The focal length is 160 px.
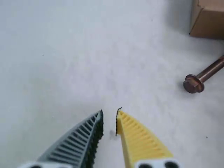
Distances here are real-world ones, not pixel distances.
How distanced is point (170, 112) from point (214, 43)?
10.3 cm

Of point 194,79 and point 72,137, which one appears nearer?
point 72,137

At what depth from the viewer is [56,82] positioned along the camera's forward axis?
194 millimetres

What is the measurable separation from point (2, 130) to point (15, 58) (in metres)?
0.09

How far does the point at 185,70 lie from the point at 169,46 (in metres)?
0.04

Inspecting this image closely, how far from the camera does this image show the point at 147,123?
0.16 metres

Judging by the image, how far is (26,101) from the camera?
0.19 meters

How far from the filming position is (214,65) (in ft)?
0.51

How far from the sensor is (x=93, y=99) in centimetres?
17.9

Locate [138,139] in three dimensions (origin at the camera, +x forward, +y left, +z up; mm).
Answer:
(97, -16, -34)

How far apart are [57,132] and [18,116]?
51mm

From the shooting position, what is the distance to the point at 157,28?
0.677ft

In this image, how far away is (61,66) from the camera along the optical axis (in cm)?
20.3

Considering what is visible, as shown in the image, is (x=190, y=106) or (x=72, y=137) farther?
(x=190, y=106)

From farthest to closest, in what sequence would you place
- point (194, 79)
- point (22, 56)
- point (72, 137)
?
point (22, 56), point (194, 79), point (72, 137)

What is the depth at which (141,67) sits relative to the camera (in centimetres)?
18.8

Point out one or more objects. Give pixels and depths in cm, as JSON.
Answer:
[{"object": "loose bolt", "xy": [203, 77], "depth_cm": 14.6}, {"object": "cardboard box", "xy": [208, 17], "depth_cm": 16.3}]

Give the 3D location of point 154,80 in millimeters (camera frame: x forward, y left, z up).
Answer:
(180, -49, 4)
